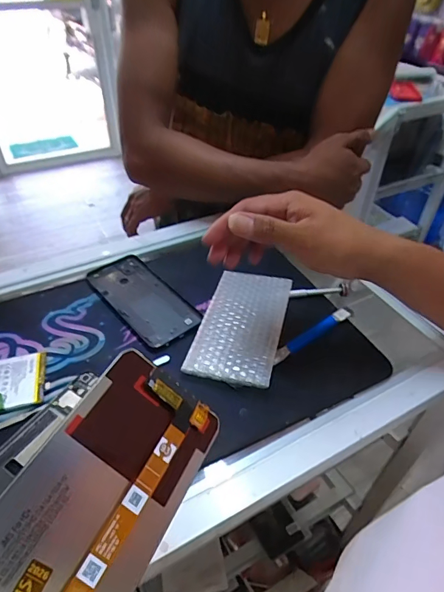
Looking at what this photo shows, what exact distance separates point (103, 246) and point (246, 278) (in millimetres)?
1800

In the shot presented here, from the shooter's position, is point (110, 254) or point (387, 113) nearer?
point (387, 113)

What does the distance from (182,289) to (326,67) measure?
0.402 metres

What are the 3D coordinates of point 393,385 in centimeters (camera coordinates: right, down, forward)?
(17.6, 9.2, 41.8)

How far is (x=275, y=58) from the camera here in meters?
0.578

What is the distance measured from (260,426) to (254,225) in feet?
0.612

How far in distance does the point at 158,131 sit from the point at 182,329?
0.961 feet

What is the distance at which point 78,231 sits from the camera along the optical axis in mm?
2092

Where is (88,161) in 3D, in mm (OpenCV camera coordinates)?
(-830, -837, 2532)

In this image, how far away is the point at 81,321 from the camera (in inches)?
18.55

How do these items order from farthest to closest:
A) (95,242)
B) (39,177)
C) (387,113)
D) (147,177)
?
(39,177)
(95,242)
(387,113)
(147,177)

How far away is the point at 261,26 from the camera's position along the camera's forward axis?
0.502 m

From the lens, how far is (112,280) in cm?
51.6

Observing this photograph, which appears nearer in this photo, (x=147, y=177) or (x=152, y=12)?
(x=152, y=12)

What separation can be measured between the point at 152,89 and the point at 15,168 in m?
2.162

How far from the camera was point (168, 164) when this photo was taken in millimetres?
572

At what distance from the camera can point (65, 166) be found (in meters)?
2.465

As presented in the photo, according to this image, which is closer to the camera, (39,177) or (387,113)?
(387,113)

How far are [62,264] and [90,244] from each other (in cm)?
17.4

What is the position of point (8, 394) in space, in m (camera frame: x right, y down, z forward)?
(-0.204, 0.094, 0.388)

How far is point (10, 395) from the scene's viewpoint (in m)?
0.388

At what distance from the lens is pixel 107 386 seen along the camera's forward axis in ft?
0.690

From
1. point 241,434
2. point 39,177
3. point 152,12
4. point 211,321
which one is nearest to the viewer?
point 241,434
